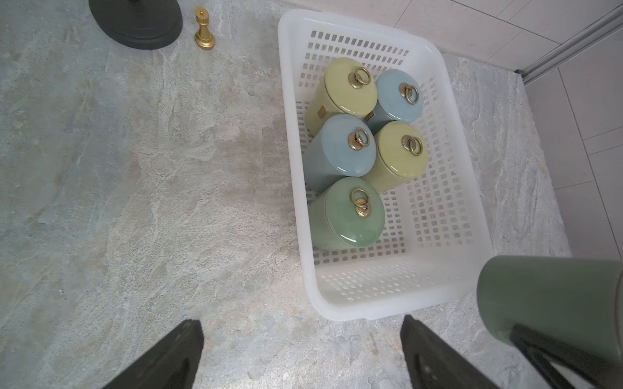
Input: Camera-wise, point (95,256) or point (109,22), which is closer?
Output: Looks like point (95,256).
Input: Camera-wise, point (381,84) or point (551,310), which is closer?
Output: Looks like point (551,310).
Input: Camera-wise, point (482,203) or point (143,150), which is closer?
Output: Looks like point (143,150).
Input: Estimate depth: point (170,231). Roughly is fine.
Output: Depth: 27 cm.
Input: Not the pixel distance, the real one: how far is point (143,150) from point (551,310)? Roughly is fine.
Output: I'd say 43 cm.
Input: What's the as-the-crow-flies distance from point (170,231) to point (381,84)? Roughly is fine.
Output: It's about 33 cm.
